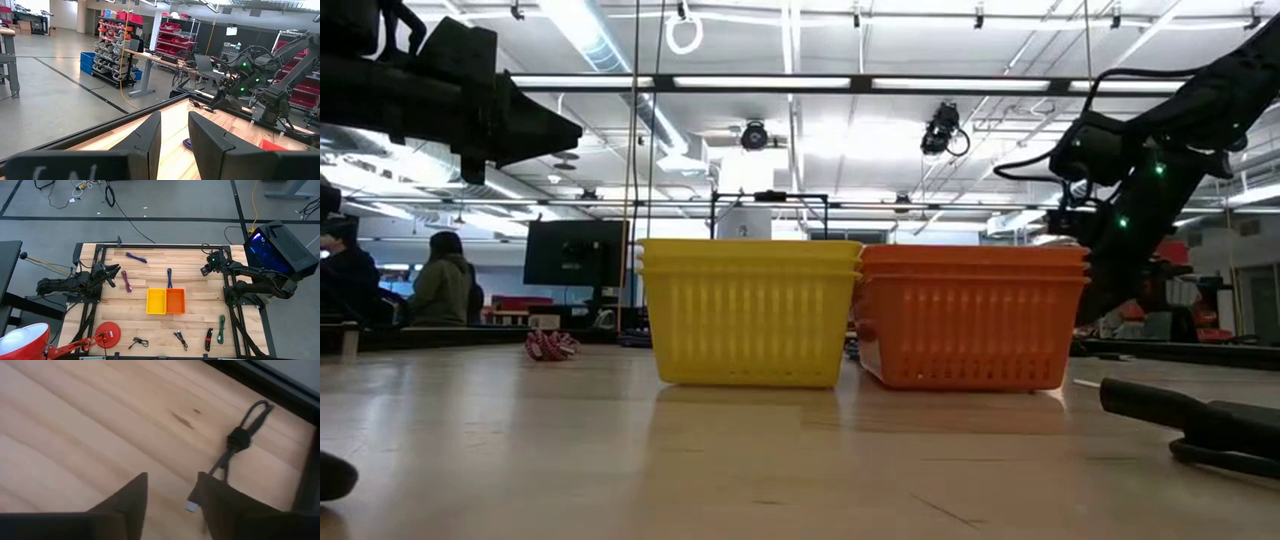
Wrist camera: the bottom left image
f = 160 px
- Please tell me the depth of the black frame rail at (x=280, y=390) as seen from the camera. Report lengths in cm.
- About 17.7 centimetres
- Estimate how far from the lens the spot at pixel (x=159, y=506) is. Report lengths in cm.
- About 14.0 centimetres
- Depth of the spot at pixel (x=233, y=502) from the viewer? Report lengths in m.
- About 0.066 metres
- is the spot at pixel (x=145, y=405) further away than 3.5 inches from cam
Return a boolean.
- True
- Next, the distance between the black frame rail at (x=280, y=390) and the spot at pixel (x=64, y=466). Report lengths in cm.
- About 23.3 centimetres
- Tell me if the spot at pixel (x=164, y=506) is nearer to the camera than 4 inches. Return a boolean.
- False
